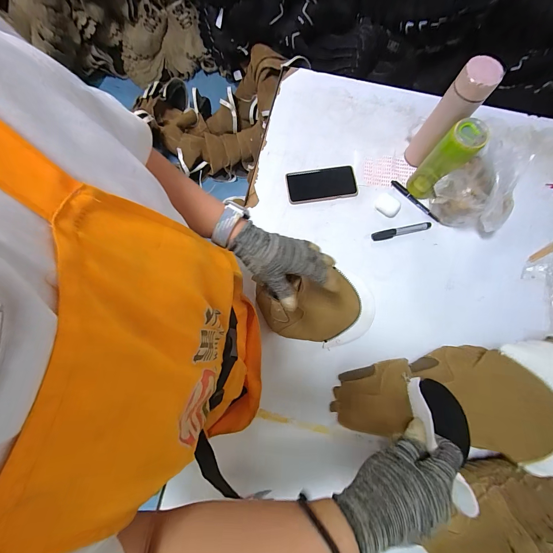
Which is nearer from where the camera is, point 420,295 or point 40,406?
point 40,406

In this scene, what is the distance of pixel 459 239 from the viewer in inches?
25.81

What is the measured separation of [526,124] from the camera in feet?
2.43

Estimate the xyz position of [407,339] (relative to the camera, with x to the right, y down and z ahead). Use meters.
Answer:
(0.279, 0.134, 0.604)

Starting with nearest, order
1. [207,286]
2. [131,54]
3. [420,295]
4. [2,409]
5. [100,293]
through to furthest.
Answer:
[2,409]
[100,293]
[207,286]
[420,295]
[131,54]

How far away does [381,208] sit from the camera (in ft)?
2.19

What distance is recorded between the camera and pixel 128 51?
5.608ft

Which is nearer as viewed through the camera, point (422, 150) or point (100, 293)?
point (100, 293)

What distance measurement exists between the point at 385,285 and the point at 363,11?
1.36m

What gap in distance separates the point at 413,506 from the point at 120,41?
237.3 centimetres

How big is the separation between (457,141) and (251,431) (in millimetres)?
669

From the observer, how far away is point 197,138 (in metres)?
1.52

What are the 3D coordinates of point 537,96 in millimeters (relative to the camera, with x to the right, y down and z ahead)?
(1130, -782, 1228)

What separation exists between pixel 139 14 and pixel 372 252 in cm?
199.8

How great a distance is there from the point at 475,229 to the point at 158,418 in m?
0.74

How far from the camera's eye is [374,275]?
0.64m

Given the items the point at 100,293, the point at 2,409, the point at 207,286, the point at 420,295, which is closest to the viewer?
the point at 2,409

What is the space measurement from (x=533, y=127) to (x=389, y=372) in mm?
777

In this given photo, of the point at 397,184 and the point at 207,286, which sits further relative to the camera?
the point at 397,184

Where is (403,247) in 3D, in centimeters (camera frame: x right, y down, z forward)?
(29.3, -6.6, 65.3)

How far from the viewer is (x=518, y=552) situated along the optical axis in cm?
39.5

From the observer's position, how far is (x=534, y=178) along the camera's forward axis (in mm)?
705

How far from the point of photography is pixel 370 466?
28.9 cm
